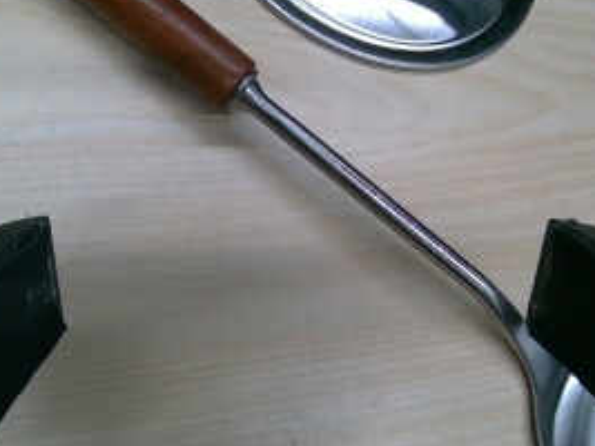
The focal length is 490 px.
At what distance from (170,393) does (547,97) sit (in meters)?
0.176

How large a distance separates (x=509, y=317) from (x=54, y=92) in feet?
0.501

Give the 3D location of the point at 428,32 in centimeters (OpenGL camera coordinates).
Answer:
(4.7, 6.9, -18.0)

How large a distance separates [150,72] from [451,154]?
0.104 metres

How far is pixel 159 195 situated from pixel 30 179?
3.4cm

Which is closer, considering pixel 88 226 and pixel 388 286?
pixel 88 226

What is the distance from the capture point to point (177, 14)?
13.3cm

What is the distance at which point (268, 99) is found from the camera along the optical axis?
0.140 metres

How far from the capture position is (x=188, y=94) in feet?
0.476

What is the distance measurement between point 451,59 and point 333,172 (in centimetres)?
7.3

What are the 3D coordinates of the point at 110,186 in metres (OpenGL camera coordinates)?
(-0.052, 0.010, -0.131)

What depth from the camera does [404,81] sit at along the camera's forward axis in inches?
6.85

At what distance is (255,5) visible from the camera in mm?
161

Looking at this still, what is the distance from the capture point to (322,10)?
0.546ft

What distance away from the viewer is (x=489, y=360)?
0.160 m

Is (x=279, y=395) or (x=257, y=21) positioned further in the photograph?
(x=257, y=21)

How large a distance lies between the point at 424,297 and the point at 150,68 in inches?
4.35

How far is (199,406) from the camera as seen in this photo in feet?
0.412

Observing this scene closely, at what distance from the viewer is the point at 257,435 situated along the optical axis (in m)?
0.129

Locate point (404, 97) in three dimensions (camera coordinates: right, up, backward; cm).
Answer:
(3.7, 4.4, -17.3)
